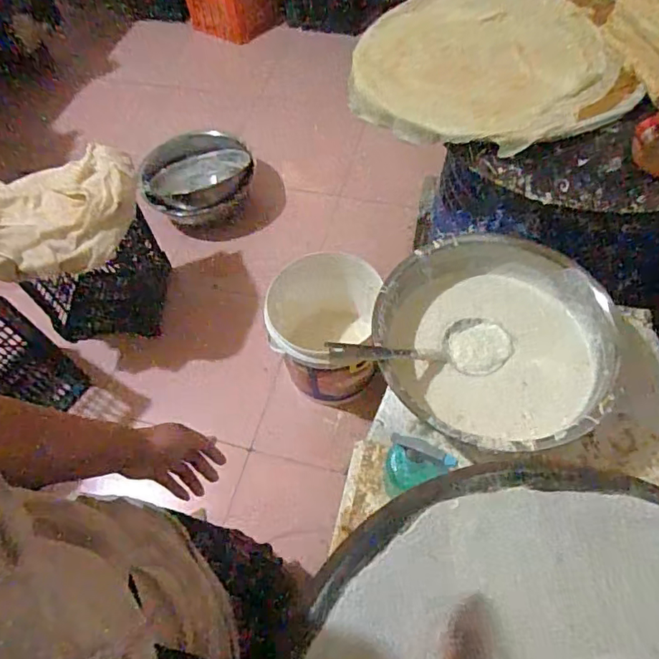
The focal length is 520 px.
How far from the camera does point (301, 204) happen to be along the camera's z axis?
6.486 ft

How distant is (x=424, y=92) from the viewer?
47.17 inches

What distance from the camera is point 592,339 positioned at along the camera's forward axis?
34.19 inches

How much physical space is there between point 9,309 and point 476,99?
1.36m

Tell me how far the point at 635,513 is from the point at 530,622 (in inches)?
6.10

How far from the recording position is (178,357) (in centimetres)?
166.8

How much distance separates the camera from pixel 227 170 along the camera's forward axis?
1991mm

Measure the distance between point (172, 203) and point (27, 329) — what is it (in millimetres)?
614

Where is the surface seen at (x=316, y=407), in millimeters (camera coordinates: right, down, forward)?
(-37, 230, 1519)

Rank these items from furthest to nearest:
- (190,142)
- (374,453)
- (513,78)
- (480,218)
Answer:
1. (190,142)
2. (513,78)
3. (480,218)
4. (374,453)

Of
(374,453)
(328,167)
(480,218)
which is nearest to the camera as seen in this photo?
(374,453)

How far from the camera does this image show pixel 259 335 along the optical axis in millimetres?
1636

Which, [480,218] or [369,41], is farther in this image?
[369,41]

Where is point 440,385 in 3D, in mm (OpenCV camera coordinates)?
(188, 95, 881)

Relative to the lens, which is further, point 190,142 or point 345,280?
point 190,142

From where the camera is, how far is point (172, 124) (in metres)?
2.00

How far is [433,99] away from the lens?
1212 mm

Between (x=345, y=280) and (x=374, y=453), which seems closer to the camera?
(x=374, y=453)

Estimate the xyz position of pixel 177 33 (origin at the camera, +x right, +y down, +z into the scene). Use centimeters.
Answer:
(-51.3, -99.9, 174.5)

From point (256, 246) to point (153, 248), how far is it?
0.38 m

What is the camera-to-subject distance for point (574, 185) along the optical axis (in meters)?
0.87

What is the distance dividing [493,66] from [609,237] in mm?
478

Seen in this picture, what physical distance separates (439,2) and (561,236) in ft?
1.74
